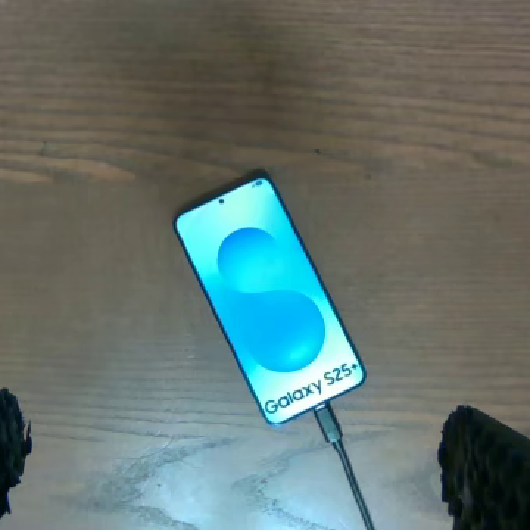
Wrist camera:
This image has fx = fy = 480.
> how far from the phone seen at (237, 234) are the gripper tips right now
I'd put it at 9.4 in.
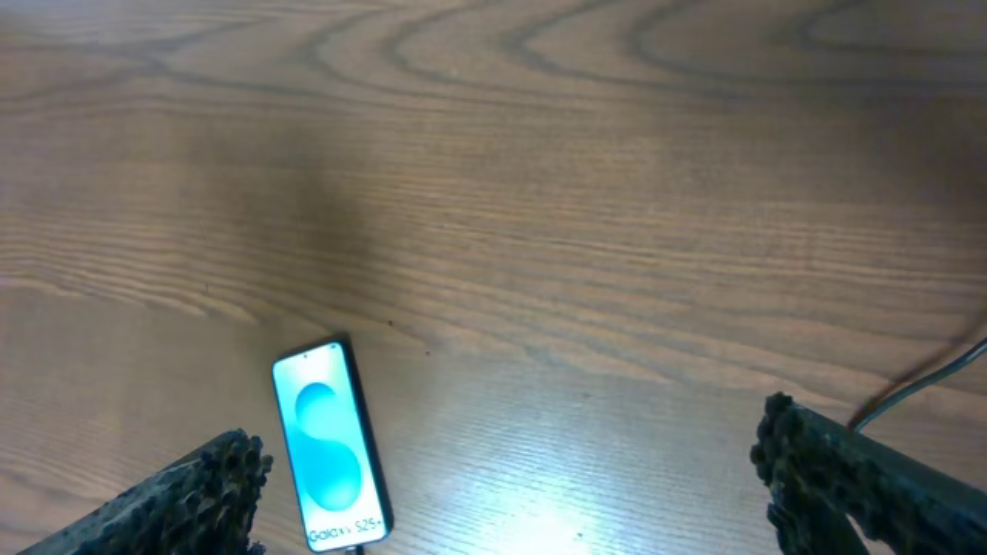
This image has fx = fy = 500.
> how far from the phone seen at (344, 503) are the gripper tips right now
I'd put it at 13.6 in.
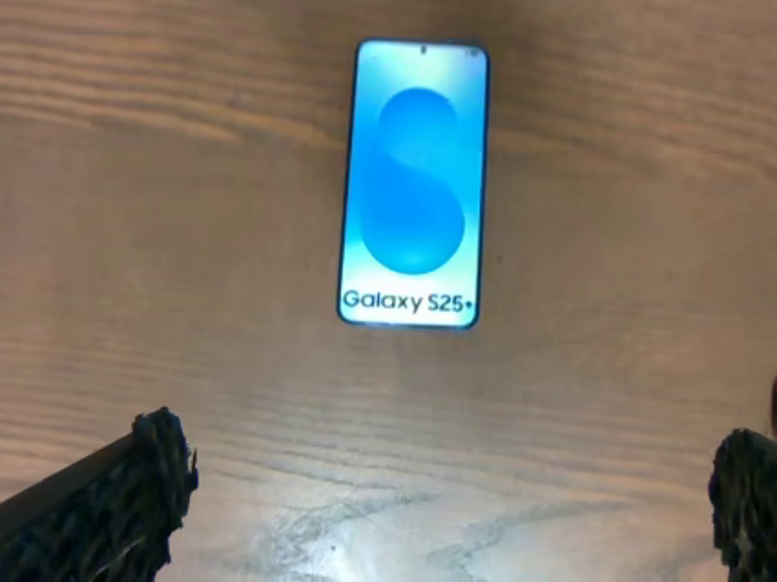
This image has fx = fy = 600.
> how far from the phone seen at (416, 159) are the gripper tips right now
I'd put it at 9.5 in.
